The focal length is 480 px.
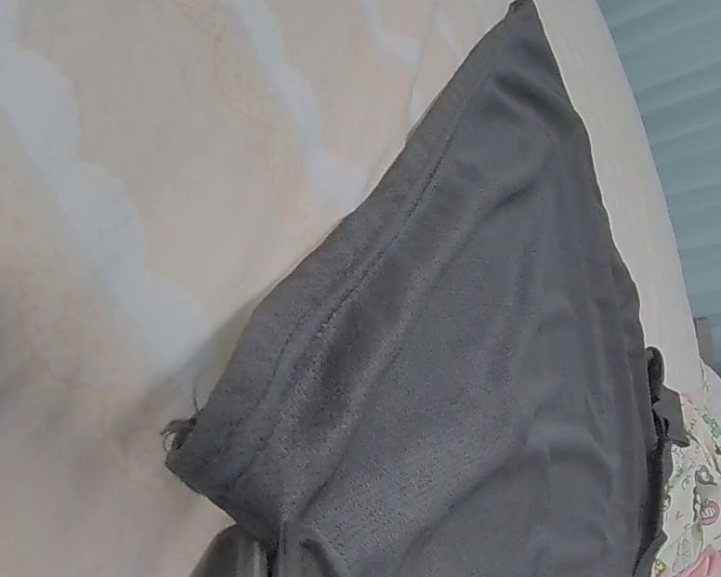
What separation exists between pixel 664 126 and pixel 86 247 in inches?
71.21

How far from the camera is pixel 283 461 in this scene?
108 mm

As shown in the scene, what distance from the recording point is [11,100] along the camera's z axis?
7.8 cm

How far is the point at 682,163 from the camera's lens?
1493 mm

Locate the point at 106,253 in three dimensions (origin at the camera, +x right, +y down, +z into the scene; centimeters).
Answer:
(-5.3, -0.7, 9.2)

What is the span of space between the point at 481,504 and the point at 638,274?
0.517 m

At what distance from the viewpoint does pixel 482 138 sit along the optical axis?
0.767ft

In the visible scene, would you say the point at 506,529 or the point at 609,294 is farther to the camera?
the point at 609,294

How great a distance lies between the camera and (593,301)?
350 mm

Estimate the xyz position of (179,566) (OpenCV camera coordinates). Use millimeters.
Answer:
(-41, 67, 101)

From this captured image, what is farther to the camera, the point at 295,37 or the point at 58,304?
the point at 295,37

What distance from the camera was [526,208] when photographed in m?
0.263

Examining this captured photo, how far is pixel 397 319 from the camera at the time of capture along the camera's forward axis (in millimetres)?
152

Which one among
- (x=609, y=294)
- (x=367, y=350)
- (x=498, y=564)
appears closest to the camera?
(x=367, y=350)

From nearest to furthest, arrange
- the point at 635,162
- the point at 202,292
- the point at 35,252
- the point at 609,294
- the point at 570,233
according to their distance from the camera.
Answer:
the point at 35,252
the point at 202,292
the point at 570,233
the point at 609,294
the point at 635,162

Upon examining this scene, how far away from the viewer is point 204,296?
0.111 m

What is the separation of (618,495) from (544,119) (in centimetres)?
31.5

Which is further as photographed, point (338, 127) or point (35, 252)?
point (338, 127)

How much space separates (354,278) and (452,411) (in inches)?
2.70

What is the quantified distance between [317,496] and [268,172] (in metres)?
0.089

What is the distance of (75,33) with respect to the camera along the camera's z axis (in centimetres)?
9.0

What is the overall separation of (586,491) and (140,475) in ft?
0.985

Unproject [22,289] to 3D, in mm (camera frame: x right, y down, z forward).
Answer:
(-64, 0, 79)
